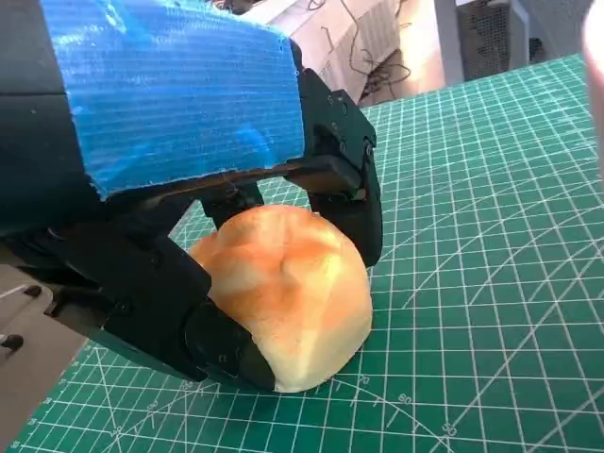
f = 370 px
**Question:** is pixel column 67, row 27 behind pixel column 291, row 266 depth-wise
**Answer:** No.

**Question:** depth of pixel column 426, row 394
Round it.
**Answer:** About 12 cm.

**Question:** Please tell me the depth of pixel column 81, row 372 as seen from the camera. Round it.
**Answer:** About 19 cm.

